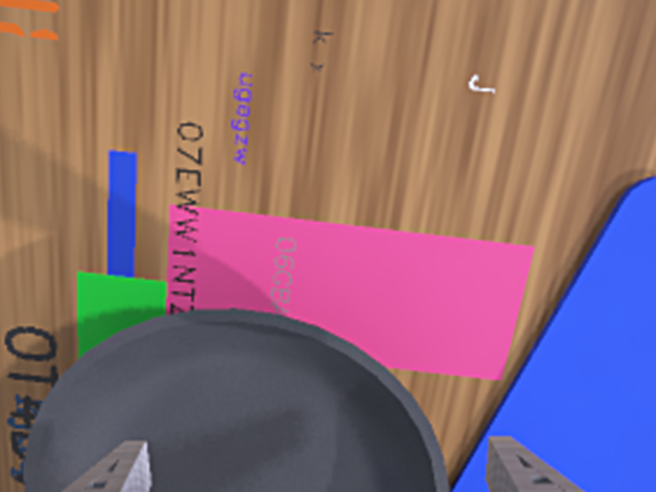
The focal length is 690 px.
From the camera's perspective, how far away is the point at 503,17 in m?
0.155

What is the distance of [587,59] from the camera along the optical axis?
0.517 feet

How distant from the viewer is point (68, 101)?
0.518 ft

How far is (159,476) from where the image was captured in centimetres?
17.8

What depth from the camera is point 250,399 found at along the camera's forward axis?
0.173m

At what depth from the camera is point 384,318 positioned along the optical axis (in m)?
0.172

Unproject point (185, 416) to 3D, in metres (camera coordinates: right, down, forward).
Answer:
(-0.038, 0.045, 0.174)

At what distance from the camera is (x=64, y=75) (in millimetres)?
157

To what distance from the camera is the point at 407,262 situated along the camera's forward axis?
0.552ft

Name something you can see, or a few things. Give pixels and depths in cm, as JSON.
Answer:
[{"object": "bowl", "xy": [250, 476], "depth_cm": 17.9}]
